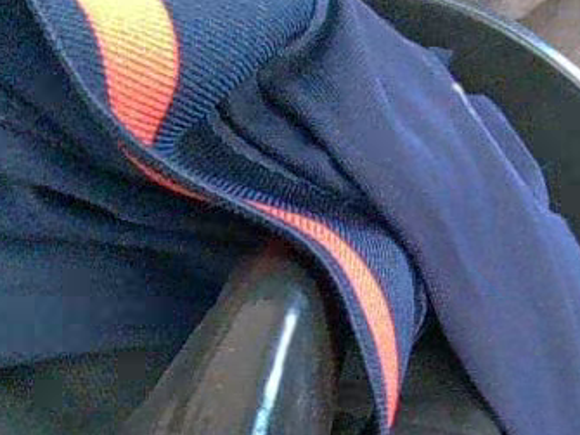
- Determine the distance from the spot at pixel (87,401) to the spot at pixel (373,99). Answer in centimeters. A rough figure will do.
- They're about 6 cm apart.
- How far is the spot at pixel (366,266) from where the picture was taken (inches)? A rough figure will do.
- It's about 4 in away.
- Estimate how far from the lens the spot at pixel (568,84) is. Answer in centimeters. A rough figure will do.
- Looks like 32 cm.
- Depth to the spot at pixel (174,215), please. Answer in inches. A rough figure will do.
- It's roughly 4 in from the lens.
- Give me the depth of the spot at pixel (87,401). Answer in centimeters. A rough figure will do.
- The depth is 11 cm.
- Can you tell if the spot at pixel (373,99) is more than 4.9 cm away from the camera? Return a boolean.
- true
